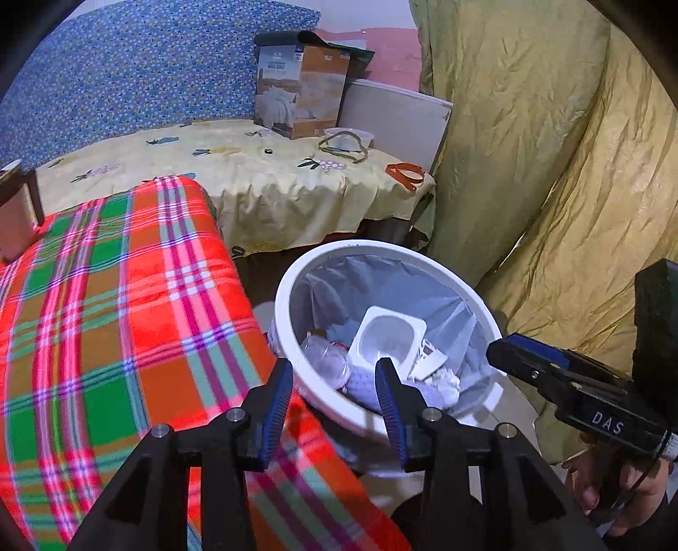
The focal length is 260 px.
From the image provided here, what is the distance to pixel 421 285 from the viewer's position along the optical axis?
326mm

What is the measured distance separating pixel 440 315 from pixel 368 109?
3.953 ft

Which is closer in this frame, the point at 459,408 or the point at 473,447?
the point at 473,447

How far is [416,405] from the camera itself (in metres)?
0.083

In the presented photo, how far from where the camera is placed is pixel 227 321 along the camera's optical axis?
189 millimetres

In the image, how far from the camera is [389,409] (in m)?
0.089

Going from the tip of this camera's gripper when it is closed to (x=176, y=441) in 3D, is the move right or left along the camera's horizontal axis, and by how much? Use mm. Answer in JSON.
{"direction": "left", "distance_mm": 51}

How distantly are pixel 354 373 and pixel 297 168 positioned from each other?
65.0cm

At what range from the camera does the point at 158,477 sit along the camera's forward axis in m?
0.044

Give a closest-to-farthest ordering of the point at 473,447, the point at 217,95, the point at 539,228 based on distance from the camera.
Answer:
the point at 473,447 < the point at 539,228 < the point at 217,95

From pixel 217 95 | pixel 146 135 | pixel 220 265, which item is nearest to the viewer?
pixel 220 265

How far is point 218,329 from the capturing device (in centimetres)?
18.2

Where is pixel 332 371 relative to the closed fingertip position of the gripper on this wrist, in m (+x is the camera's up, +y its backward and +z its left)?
(-0.027, -0.082, 0.003)

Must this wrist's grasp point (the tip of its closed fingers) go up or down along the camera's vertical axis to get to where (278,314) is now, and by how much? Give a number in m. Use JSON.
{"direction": "up", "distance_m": 0.021}

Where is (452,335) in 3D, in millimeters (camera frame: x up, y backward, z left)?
(-48, -299, -144)

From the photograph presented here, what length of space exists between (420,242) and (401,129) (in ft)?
1.748

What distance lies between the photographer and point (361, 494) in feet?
0.413

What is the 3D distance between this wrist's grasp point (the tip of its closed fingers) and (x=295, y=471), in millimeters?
71

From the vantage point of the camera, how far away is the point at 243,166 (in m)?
0.630

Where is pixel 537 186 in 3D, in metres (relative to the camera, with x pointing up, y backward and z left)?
(0.354, -0.593, -0.644)

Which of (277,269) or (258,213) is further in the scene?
(277,269)

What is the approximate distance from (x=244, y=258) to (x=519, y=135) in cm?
93.7

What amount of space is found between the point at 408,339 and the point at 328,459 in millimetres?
129

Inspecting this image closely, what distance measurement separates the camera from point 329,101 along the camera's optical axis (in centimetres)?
103.2

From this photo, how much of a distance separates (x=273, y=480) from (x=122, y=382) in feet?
0.399

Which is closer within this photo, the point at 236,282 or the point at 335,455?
the point at 335,455

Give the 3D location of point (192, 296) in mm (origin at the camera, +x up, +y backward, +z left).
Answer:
(1, -197, 122)
